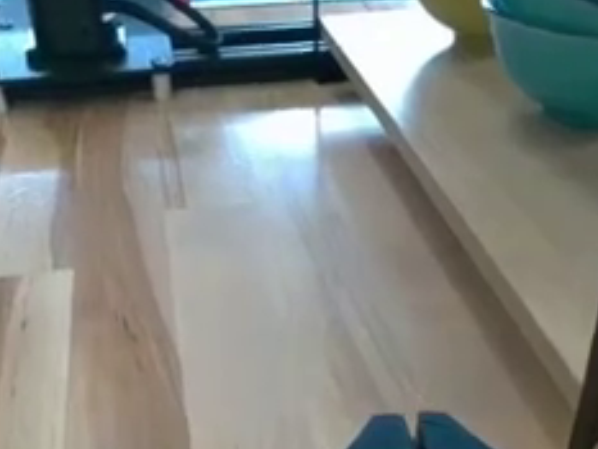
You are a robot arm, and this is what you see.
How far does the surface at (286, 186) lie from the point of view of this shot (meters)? about 0.459 meters
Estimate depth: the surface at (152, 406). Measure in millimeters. about 310 millimeters
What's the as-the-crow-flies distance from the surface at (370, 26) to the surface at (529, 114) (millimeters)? about 159 millimeters
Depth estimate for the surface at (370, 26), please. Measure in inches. about 21.5 inches
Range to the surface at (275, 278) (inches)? about 15.0 inches
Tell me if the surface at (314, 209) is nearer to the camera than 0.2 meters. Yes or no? no
